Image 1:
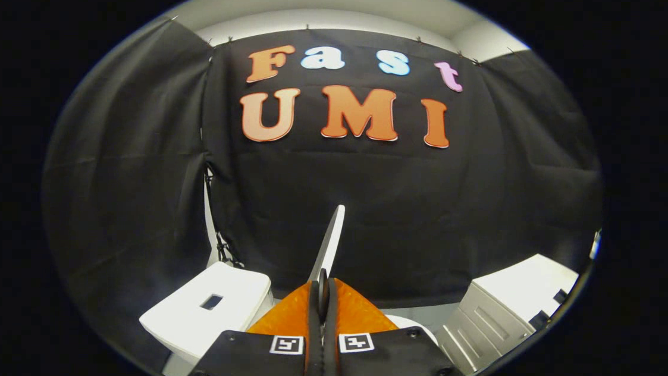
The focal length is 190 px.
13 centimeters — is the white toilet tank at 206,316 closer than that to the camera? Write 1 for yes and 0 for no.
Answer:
0
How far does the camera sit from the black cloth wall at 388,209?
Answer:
97.3 centimeters
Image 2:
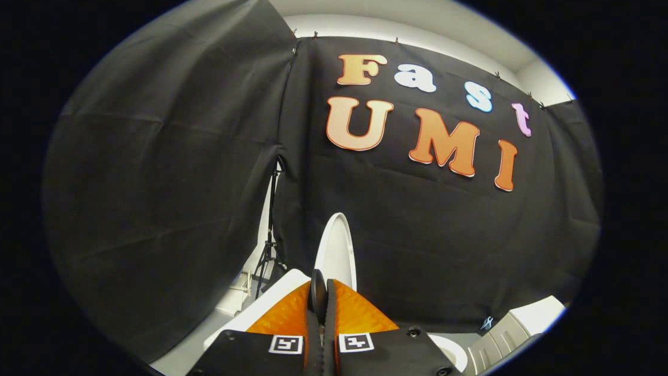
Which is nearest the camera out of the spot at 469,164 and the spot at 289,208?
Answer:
the spot at 469,164
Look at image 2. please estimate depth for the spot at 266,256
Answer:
114.1 centimeters
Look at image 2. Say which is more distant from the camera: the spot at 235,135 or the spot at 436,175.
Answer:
the spot at 436,175
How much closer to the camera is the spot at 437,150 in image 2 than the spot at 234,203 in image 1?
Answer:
21.7 centimeters
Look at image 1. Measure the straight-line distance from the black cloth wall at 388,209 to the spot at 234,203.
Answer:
90.4 centimeters
